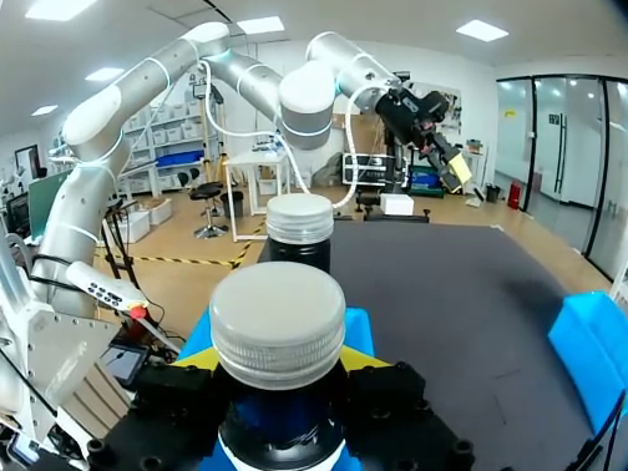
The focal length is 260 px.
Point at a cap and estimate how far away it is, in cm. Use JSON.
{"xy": [277, 312], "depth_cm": 7.5}
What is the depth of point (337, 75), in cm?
38.5
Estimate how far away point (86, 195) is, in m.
0.374
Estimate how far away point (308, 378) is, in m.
0.073
